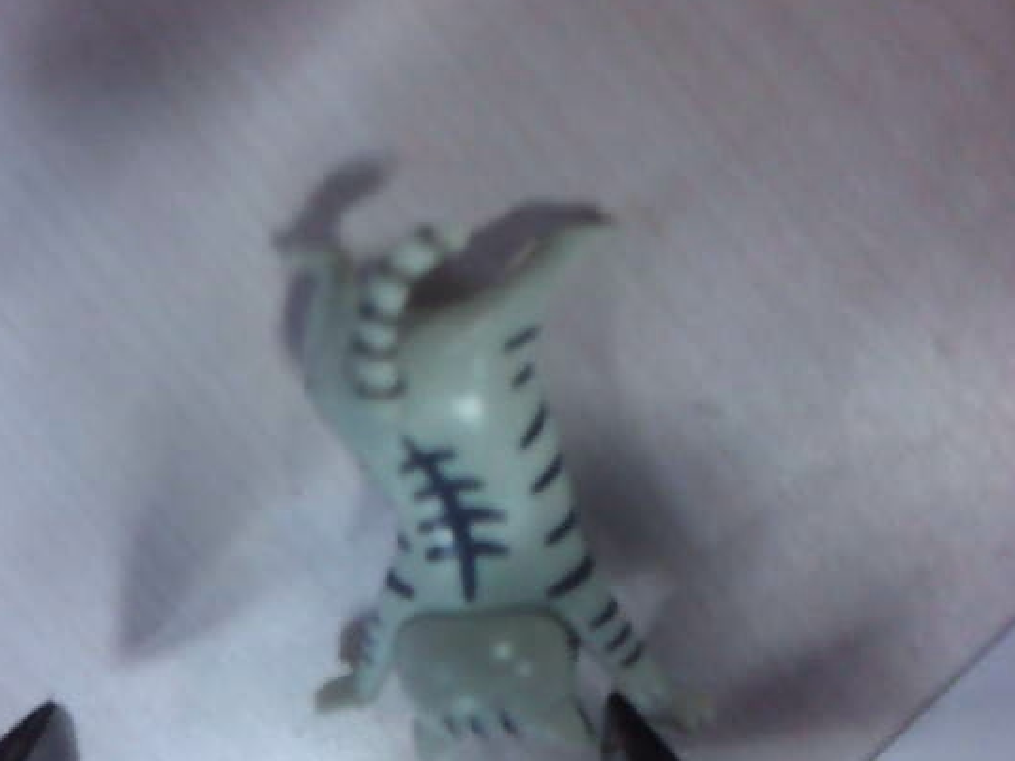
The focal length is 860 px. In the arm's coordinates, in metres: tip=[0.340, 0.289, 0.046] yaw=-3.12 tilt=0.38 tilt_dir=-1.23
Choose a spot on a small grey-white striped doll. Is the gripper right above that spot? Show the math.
Small grey-white striped doll: pixel (461, 526)
Spot straight below the gripper: (357, 675)
Gap right in the image ≈ 0.014 m
Gap up in the image ≈ 0.024 m
Image right, in the arm's axes = (cos(yaw), sin(yaw)) = (cos(-3.12), sin(-3.12)) = (-1.000, -0.022)
Image up, in the arm's axes = (-sin(yaw), cos(yaw)) = (0.022, -1.000)
Move = gap right × image right + gap up × image up = 0.014 × (-1.000, -0.022) + 0.024 × (0.022, -1.000) = (-0.013, -0.024) m
Goal = tip + move = (0.340, 0.289) + (-0.013, -0.024) = (0.327, 0.265) m
Distance to move = √((-0.013)² + (-0.024)²) = 0.027 m
Lined up (within 0.02 m)? 0.027 ≥ 0.02, so no
